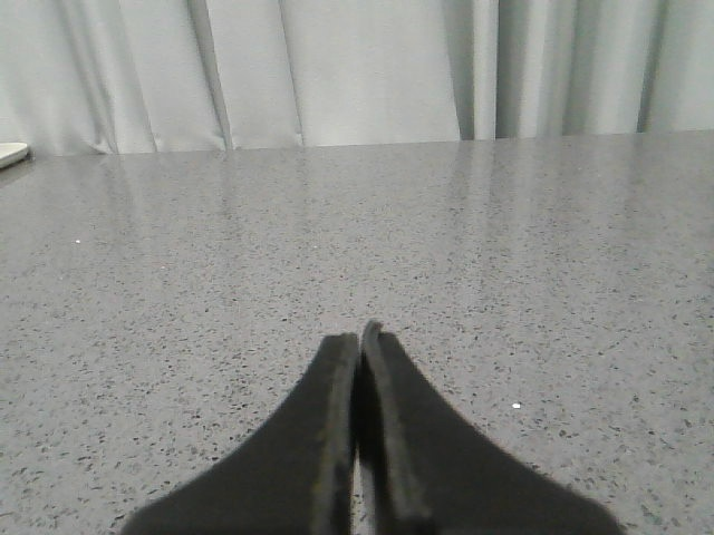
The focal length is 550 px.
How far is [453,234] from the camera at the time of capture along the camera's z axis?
1.321 ft

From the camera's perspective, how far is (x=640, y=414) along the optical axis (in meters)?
0.222

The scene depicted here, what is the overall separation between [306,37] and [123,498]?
55.8cm

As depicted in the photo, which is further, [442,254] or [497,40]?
[497,40]

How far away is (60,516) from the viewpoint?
0.620ft

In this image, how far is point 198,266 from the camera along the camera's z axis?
0.370 metres

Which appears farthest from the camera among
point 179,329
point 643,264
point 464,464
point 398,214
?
point 398,214

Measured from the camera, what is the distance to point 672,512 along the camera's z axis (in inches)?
7.09

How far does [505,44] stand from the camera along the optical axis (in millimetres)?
654

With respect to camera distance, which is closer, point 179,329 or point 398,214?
point 179,329

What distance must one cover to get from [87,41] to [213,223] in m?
0.352

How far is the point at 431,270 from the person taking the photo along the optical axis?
351 mm

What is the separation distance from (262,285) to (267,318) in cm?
4.0

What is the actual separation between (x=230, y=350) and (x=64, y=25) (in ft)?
1.783

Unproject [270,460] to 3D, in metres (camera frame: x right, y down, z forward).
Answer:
(-0.011, 0.028, 0.070)

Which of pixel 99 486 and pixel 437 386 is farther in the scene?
pixel 437 386

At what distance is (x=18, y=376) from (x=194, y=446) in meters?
0.112

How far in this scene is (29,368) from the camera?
0.271 meters

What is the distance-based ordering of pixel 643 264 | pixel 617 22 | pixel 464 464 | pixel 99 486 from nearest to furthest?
pixel 464 464
pixel 99 486
pixel 643 264
pixel 617 22

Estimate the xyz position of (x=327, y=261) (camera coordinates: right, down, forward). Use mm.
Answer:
(-21, 13, 370)

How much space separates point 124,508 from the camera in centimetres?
19.1

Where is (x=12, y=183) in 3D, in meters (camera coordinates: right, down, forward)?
(-0.367, -0.063, 0.586)

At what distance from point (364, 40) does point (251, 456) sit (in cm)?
62.0
